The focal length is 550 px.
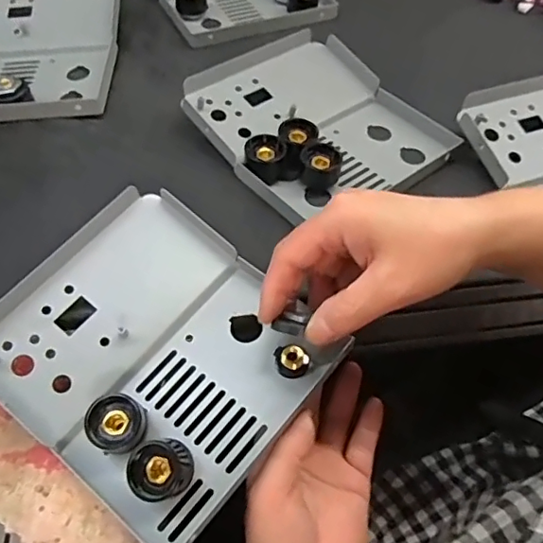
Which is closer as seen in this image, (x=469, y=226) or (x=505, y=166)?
(x=469, y=226)

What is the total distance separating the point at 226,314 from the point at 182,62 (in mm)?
266

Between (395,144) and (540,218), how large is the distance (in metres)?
0.21

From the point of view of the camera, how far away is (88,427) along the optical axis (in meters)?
0.29

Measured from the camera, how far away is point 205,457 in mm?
300

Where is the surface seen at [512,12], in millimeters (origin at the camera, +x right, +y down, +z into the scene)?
(255, -273, 602)

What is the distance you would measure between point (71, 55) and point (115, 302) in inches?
10.98

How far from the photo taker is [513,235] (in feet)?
0.86

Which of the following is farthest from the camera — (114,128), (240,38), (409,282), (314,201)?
(240,38)

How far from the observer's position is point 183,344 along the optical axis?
33.3 centimetres

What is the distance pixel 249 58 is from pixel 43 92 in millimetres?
179

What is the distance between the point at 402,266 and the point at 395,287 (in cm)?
1.0

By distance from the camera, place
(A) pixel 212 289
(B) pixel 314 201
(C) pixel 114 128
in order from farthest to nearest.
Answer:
(C) pixel 114 128
(B) pixel 314 201
(A) pixel 212 289

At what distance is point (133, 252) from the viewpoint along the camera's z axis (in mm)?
348

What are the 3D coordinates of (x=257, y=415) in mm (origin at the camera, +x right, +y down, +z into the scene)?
(-8, 82, 309)

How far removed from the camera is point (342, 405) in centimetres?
33.3

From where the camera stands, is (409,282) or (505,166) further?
(505,166)

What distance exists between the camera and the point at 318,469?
329 mm

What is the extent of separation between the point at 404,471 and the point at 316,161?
242mm

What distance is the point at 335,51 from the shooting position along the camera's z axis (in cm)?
49.3

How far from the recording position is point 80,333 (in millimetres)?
327

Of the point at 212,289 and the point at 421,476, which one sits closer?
the point at 212,289

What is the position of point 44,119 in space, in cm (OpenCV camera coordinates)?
(-18.1, -12.0, 44.5)
